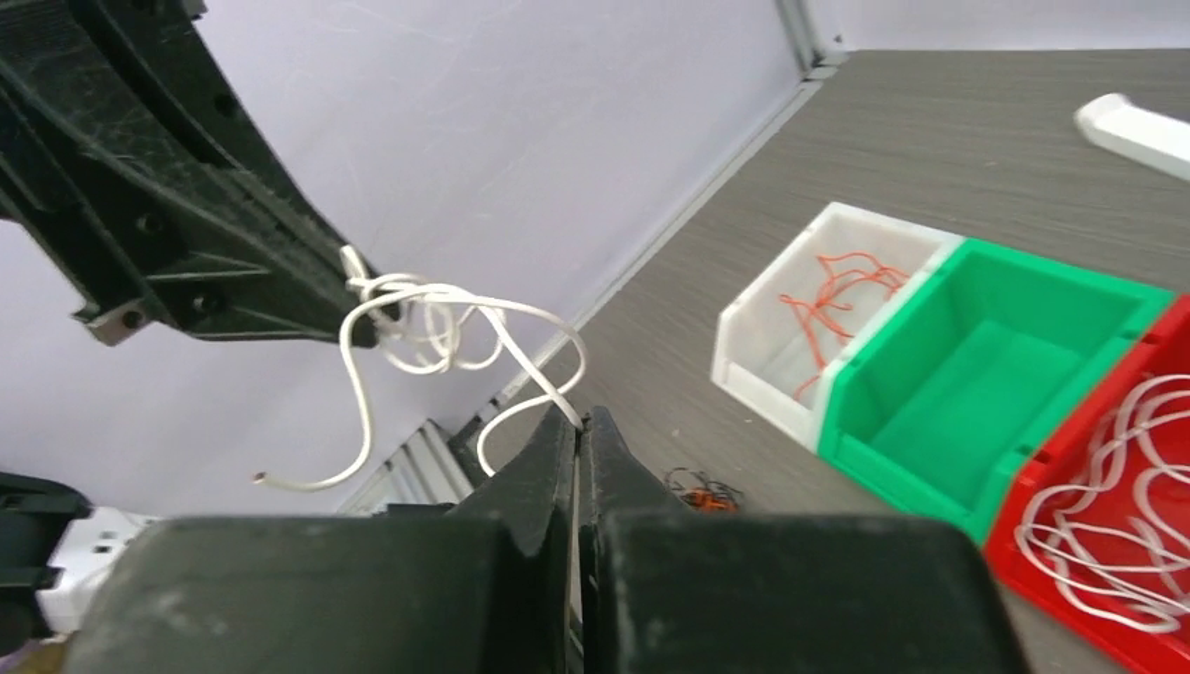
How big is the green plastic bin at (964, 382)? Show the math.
Physical span ≈ 18.2 cm
Opposite edges: (880, 495), (1063, 264)
Span in the image = √((1063 - 880)² + (495 - 264)²) = 295 px
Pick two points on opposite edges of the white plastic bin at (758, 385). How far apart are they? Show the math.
Physical span ≈ 18.4 cm
Opposite edges: (751, 408), (883, 216)
Span in the image = √((883 - 751)² + (408 - 216)²) = 233 px
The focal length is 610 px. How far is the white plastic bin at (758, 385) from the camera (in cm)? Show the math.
Distance = focal length · physical span / span in the image = 610 · 18.4 / 233 = 48.2 cm
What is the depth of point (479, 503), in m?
0.085
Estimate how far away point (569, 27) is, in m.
0.683
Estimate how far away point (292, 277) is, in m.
0.174
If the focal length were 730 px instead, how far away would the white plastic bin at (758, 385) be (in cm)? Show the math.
Distance = focal length · physical span / span in the image = 730 · 18.4 / 233 = 57.6 cm
